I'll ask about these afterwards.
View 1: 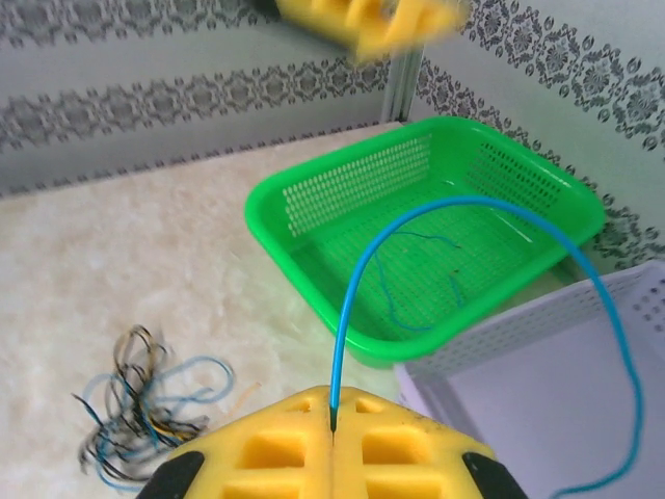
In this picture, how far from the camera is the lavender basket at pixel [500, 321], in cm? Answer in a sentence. I'd say 37.4 centimeters.
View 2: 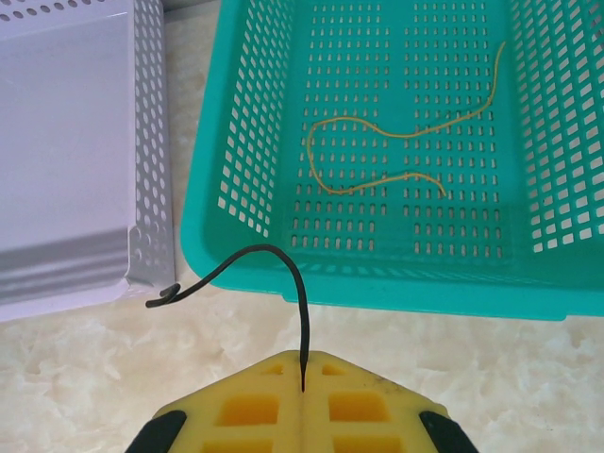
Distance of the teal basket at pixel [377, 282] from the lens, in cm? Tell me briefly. About 18.9 centimeters from the camera.
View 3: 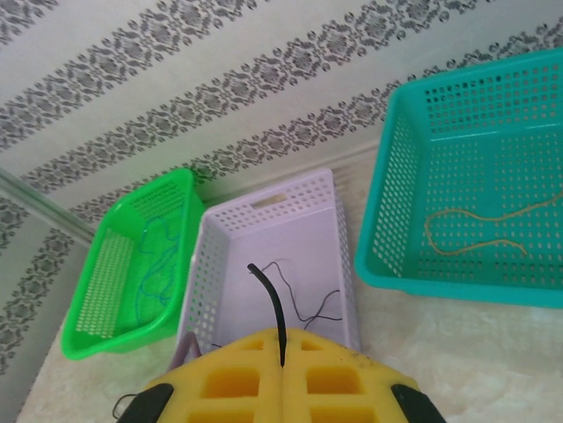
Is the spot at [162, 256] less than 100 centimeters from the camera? yes
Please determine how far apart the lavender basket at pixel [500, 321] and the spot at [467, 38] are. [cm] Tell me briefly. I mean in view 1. Just about 45.4 centimeters.
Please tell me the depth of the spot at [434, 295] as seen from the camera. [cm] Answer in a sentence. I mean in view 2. The depth is 18.5 centimeters.
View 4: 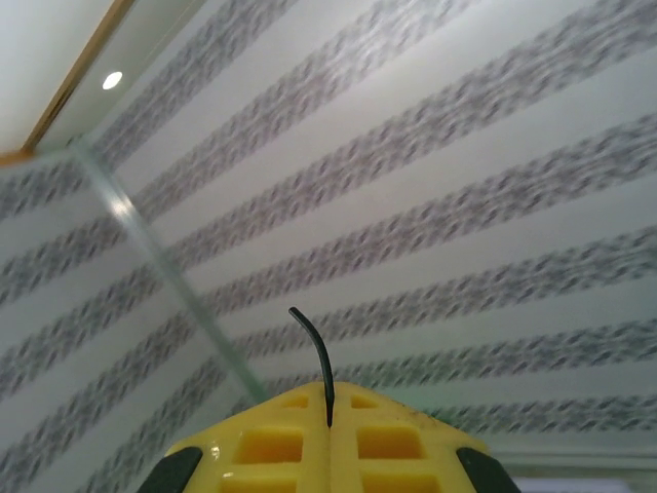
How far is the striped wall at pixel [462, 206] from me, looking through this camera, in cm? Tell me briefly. 58.6 centimeters from the camera.
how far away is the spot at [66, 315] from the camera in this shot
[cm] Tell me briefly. 76.6 centimeters, roughly.
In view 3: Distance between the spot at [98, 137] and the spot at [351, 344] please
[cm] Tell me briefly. approx 63.2 centimeters
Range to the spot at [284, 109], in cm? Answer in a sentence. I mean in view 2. It's roughly 32.9 centimeters from the lens.
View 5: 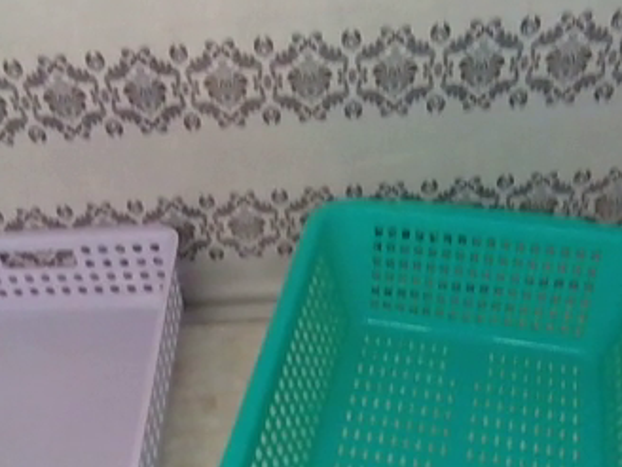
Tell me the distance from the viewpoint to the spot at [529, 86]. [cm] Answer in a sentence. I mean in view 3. Its depth is about 47.6 centimeters.
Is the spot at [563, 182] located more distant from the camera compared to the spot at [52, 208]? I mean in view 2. no
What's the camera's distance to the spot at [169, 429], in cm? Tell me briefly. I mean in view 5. Estimated at 55.9 centimeters.
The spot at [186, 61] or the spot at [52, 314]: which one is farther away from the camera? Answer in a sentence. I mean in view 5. The spot at [52, 314] is the farther one.
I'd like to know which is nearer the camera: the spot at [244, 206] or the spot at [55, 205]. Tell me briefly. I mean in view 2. Going with the spot at [244, 206].
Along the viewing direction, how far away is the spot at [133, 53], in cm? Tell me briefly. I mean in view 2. About 27.6 centimeters.
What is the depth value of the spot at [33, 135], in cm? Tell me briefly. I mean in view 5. Somewhere near 55.7 centimeters.
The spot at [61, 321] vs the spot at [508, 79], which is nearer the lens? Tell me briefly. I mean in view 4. Closer: the spot at [508, 79]
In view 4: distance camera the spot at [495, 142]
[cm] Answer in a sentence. I'd estimate 52.5 centimeters.
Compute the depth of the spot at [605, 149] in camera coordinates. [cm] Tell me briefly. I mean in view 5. Roughly 58.6 centimeters.
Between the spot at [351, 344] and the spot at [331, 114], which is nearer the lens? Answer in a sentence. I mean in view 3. The spot at [351, 344] is nearer the lens.
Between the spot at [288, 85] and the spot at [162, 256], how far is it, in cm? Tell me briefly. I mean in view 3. About 44.8 centimeters apart.
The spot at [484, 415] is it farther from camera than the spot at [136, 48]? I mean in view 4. no
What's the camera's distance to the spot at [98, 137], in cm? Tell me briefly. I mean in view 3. Close to 70.5 centimeters.
